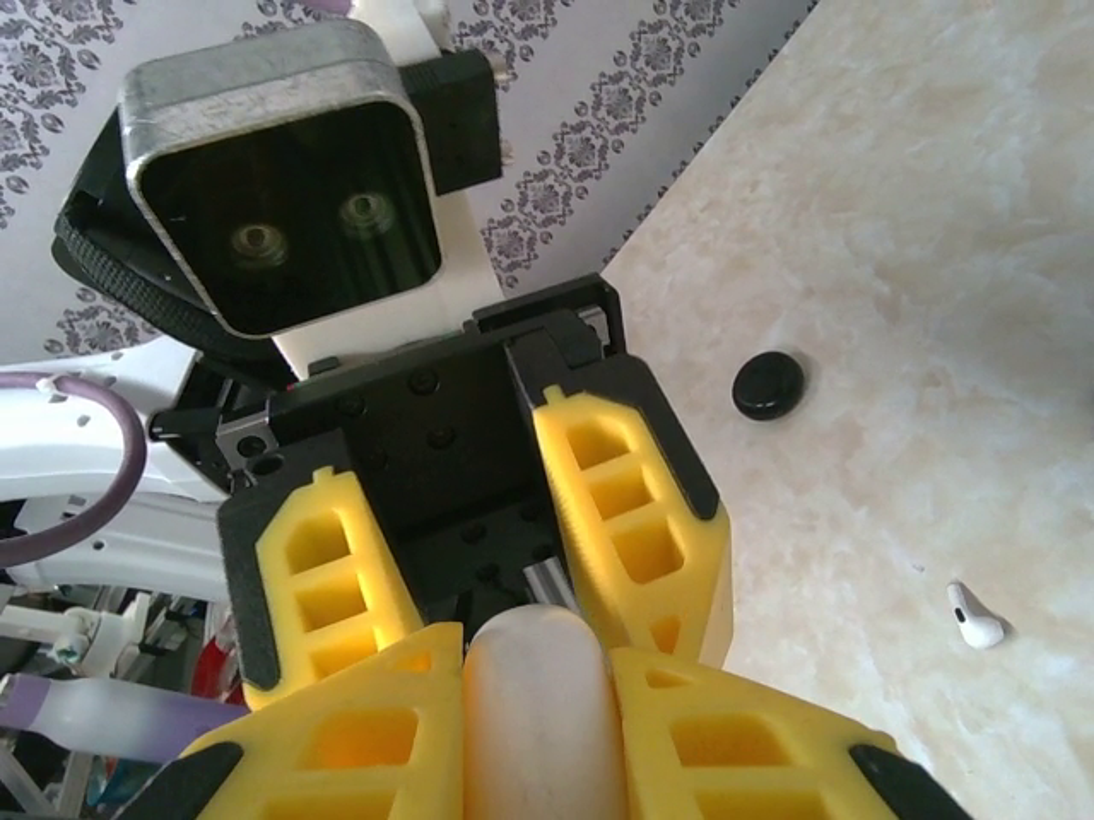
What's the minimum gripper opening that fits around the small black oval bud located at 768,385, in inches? Width-wise, the small black oval bud located at 768,385 comes in at 2.0 inches.
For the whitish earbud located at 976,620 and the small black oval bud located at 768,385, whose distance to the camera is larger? Between the small black oval bud located at 768,385 and the whitish earbud located at 976,620, the one that lies farther from the camera is the small black oval bud.
